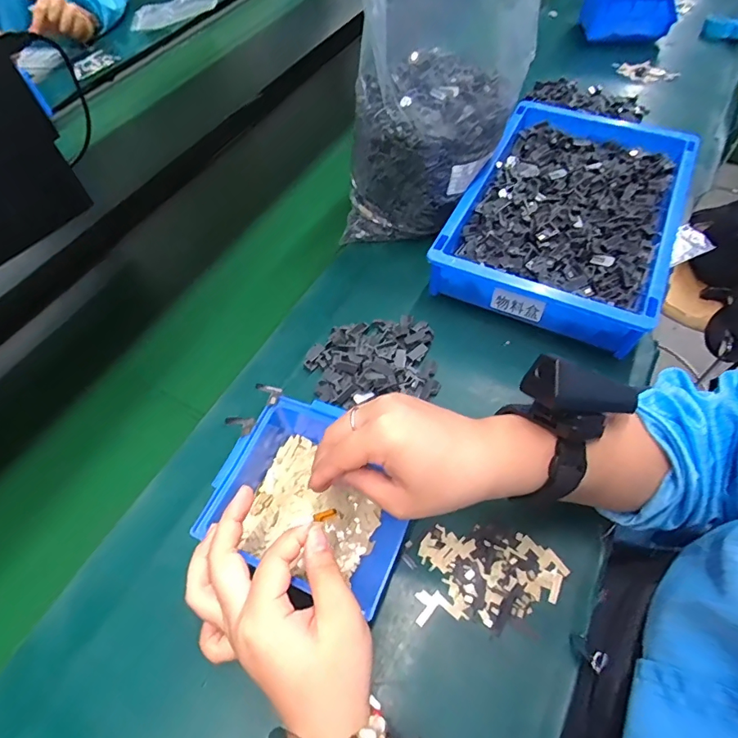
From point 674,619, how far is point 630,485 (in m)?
0.09

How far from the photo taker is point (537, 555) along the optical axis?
1.182 ft

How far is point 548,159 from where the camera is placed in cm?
56.5

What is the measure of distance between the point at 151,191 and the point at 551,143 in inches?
25.40

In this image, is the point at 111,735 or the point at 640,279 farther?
the point at 640,279

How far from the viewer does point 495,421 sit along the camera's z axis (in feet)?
1.02

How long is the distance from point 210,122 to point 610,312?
3.727 ft

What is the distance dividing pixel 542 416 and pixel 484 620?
0.515 ft

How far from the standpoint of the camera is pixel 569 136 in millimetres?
573

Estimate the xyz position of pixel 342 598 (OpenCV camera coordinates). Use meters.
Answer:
(-0.015, 0.133, 0.270)

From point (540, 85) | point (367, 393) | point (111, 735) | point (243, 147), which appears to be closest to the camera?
point (111, 735)

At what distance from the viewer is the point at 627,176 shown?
1.759ft

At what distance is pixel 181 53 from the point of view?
1052 mm

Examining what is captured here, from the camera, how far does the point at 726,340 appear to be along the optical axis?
32.18 inches

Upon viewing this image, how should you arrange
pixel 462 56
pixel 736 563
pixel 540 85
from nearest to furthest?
pixel 736 563
pixel 462 56
pixel 540 85

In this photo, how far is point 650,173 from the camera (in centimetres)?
53.6

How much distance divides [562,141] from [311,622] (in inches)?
23.10

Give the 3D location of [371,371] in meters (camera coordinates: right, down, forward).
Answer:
(0.003, 0.003, 0.443)

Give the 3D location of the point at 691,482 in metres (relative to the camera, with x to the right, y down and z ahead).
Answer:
(0.205, 0.072, 0.296)

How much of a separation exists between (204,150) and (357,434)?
0.76 m

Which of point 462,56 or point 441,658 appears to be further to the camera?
point 462,56

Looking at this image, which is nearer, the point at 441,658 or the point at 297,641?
the point at 297,641

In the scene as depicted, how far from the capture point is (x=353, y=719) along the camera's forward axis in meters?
0.24
